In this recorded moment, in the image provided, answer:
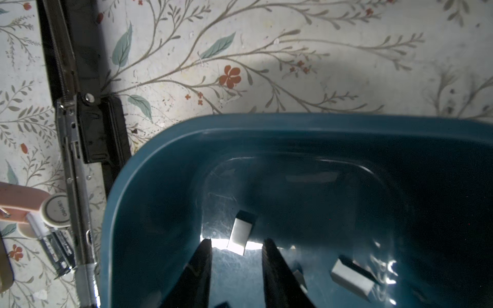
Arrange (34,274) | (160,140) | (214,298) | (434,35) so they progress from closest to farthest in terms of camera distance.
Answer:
(160,140) < (434,35) < (214,298) < (34,274)

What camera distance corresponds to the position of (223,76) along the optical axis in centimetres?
12.6

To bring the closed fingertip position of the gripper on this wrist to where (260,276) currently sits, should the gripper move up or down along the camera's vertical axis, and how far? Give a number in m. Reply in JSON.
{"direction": "down", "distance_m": 0.036}

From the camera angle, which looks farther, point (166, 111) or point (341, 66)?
point (166, 111)

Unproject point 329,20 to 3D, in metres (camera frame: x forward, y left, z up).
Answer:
(0.114, -0.061, 0.079)

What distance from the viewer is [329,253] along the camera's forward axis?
0.384 feet

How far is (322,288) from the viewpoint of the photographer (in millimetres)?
119

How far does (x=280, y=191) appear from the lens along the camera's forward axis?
119 millimetres

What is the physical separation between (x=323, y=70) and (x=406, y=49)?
0.161 feet

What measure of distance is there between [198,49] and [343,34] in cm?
9.9

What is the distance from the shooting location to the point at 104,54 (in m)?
0.141

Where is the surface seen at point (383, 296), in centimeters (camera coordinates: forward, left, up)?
(11.3, -9.6, -9.0)

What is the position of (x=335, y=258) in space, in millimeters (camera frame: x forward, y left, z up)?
(117, -66, -69)

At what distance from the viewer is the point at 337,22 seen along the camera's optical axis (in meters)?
0.113

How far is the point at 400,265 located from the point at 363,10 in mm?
154

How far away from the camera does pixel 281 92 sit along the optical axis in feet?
0.395

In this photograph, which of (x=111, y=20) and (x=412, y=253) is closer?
(x=412, y=253)

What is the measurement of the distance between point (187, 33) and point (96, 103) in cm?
8.2

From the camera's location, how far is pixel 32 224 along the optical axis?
0.136m

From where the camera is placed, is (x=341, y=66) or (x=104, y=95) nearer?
(x=341, y=66)

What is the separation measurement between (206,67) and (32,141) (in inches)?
6.79

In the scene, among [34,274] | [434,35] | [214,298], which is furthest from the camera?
[34,274]

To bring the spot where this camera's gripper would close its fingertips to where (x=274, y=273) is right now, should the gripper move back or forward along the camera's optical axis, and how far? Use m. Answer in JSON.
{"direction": "back", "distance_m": 0.026}

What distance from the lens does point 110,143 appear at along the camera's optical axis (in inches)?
5.15

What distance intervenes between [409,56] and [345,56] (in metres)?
0.037

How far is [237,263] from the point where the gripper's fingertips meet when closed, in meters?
0.045

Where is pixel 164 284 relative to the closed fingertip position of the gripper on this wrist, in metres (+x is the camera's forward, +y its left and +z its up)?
(0.010, 0.042, -0.025)
